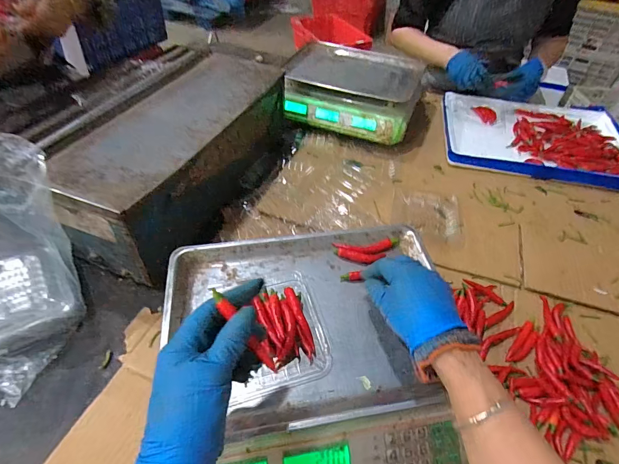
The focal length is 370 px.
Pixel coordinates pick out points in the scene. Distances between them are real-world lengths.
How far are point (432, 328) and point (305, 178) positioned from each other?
0.470 meters

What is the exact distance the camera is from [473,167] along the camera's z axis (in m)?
0.817

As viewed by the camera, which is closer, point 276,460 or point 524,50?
point 276,460

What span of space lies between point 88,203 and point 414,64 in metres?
0.786

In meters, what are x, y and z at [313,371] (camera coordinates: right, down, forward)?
(0.005, 0.152, 0.403)

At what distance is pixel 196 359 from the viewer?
0.273 meters

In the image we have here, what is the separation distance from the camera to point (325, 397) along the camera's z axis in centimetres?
38.5

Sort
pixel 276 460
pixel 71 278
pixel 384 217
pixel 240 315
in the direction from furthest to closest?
pixel 384 217
pixel 71 278
pixel 276 460
pixel 240 315

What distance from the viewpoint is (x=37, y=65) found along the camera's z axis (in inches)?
30.37

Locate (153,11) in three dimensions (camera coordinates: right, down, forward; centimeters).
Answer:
(-66.2, -94.1, 160.1)

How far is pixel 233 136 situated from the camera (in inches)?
26.26

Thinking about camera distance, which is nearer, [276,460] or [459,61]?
[276,460]

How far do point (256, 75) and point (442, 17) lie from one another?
0.582 metres

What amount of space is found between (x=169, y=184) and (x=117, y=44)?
4.140ft

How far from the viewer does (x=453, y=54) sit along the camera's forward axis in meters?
0.969

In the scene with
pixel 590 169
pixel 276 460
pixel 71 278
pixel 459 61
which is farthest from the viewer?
pixel 459 61

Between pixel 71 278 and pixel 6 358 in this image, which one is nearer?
pixel 6 358

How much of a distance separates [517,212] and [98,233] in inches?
28.86

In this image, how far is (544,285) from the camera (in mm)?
605

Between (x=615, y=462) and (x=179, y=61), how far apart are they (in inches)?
38.20

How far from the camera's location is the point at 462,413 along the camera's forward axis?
317 millimetres

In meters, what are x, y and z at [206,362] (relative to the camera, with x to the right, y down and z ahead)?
(-0.075, 0.096, 0.274)

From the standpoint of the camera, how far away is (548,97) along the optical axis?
2297 millimetres
